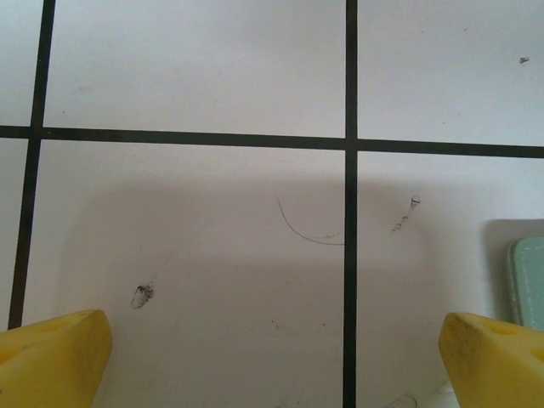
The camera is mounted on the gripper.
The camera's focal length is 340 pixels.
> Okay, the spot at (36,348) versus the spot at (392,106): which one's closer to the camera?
spot at (36,348)
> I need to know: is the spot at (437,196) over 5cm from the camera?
yes
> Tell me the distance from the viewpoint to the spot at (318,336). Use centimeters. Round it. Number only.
10
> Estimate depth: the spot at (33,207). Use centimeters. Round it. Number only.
10
